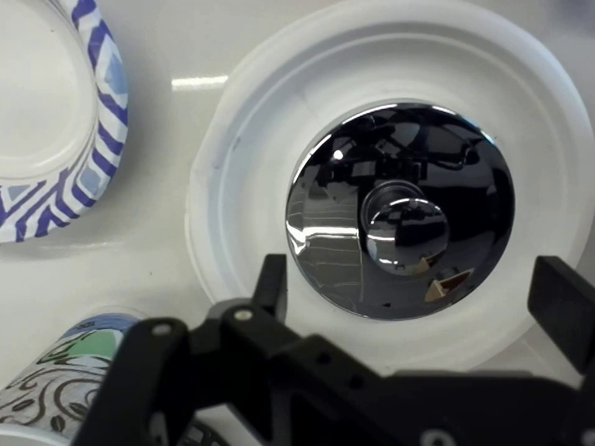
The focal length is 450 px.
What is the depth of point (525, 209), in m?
0.265
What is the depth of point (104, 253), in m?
0.269
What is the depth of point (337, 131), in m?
0.239
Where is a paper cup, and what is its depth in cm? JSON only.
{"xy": [33, 414], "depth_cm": 18.5}
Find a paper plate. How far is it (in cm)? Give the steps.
Pixel: (383, 51)
Opposite edges: (221, 100), (581, 253)
Span in the image = sqrt((581 - 221)^2 + (253 - 100)^2) = 391 px
Physical span: about 21.4 cm
Distance = focal length * physical span / span in the image = 450 * 21.4 / 391 = 24.6 cm
